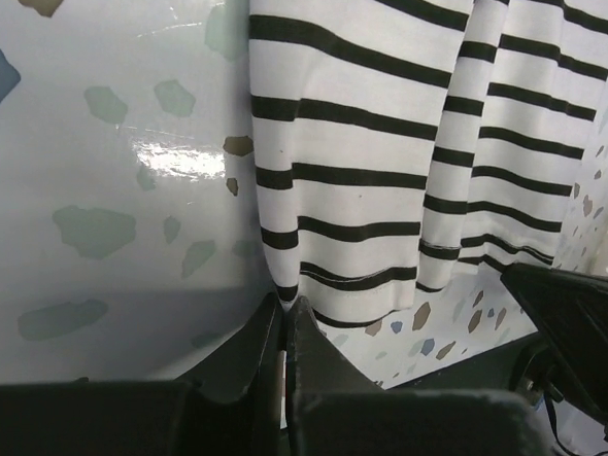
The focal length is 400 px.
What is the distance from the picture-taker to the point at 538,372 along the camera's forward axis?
387 mm

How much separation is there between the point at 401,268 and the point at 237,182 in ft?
0.23

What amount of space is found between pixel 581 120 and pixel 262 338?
0.632 feet

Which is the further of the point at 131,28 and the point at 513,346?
the point at 513,346

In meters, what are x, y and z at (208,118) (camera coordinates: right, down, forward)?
(-0.026, -0.029, 0.109)

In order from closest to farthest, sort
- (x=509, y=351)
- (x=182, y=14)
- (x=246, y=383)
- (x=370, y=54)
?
(x=246, y=383) → (x=182, y=14) → (x=370, y=54) → (x=509, y=351)

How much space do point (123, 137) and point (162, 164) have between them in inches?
0.46

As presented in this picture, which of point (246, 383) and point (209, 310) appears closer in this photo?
point (246, 383)

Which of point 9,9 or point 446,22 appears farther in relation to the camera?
point 446,22

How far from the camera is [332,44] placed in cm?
11.1

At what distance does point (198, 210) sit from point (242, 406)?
66mm

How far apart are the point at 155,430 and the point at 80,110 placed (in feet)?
0.26

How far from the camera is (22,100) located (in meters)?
0.09

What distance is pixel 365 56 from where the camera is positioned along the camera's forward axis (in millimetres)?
118

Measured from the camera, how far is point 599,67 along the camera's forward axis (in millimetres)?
189

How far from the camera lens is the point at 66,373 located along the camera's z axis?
0.11 metres

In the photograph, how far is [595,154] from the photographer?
0.896ft

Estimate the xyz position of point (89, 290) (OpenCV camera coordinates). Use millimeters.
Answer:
(-58, 17, 109)

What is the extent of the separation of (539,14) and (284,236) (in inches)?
5.24

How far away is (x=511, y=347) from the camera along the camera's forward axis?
33.6 cm

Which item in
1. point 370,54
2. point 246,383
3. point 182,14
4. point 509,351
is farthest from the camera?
point 509,351

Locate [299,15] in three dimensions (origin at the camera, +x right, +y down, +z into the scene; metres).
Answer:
(-0.001, -0.053, 0.101)

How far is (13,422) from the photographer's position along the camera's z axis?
3.1 centimetres
